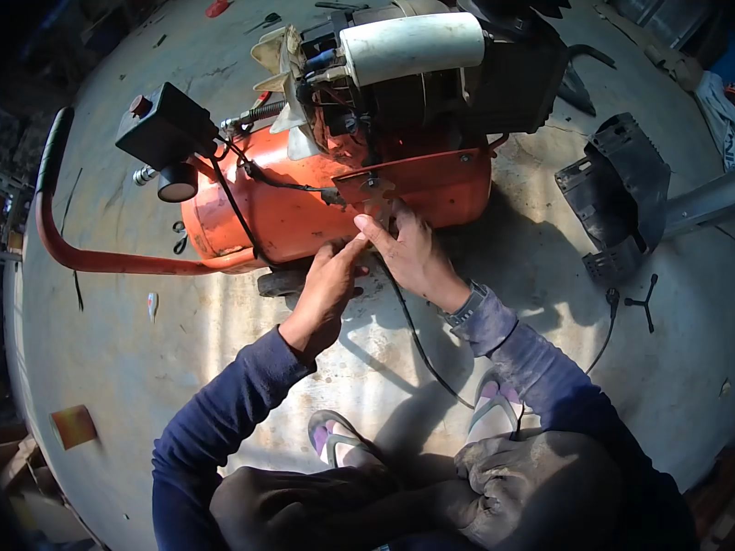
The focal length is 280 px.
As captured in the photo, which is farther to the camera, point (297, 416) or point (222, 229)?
point (297, 416)

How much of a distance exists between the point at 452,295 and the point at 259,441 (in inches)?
23.71

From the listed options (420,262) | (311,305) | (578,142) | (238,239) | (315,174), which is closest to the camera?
(311,305)

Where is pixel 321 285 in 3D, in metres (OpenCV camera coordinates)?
(-0.042, 0.009, 0.257)

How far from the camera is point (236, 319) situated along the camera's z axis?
24.13 inches

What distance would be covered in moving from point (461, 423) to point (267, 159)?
59.1cm

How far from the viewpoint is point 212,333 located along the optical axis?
24.44 inches

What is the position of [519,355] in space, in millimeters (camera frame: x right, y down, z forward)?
(162, 85, 265)

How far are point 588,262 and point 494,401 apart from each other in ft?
1.119

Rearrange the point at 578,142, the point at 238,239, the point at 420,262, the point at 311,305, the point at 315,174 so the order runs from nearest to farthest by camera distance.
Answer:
the point at 311,305 → the point at 420,262 → the point at 315,174 → the point at 238,239 → the point at 578,142

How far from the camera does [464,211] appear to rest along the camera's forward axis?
0.376 m

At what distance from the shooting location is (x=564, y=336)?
504 mm

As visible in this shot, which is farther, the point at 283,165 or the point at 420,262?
the point at 283,165

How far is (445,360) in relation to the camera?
529mm

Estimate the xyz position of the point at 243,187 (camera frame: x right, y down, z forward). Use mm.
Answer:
(-165, -117, 338)

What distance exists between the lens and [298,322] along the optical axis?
0.803 feet

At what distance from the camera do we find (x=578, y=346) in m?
0.492

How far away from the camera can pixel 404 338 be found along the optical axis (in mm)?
550

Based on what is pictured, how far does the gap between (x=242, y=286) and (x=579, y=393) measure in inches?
26.28

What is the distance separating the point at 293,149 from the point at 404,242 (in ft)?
0.482

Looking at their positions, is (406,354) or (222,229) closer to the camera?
(222,229)

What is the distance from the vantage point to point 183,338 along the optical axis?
2.091 feet

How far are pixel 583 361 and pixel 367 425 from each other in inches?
20.10
